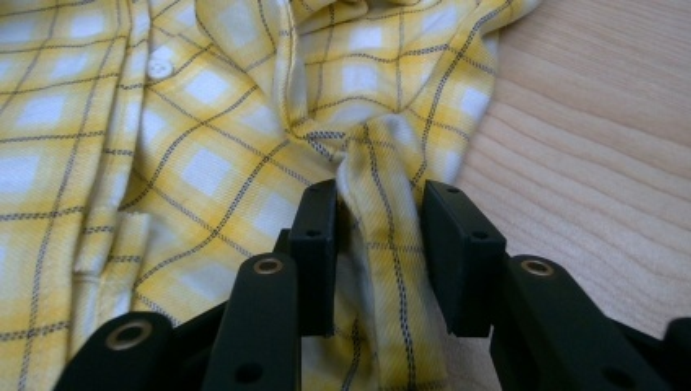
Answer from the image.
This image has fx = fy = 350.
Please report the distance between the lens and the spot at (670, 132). 12.9 centimeters
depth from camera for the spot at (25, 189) 10.3 centimeters
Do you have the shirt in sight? yep
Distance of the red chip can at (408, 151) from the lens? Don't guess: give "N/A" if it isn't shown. N/A
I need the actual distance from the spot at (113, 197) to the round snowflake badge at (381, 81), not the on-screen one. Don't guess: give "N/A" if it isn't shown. N/A
